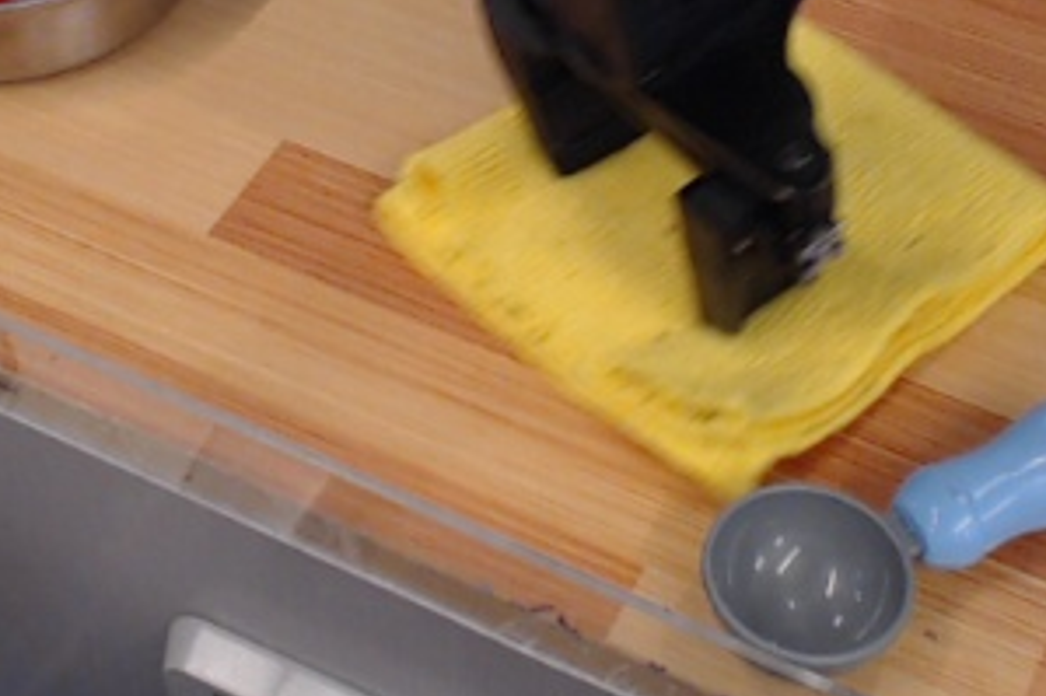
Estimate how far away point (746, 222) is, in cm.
38.8
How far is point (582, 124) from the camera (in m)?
0.46
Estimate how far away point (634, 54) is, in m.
0.38
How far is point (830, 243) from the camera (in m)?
0.39
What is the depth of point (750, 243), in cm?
39.3
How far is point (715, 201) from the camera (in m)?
0.39
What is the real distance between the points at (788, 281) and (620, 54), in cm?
7.6
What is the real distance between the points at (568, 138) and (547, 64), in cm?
2.6
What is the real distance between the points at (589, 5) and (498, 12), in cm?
5.3
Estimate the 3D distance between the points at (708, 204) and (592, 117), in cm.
7.2
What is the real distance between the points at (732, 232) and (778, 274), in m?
0.04
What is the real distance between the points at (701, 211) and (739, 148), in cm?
1.8
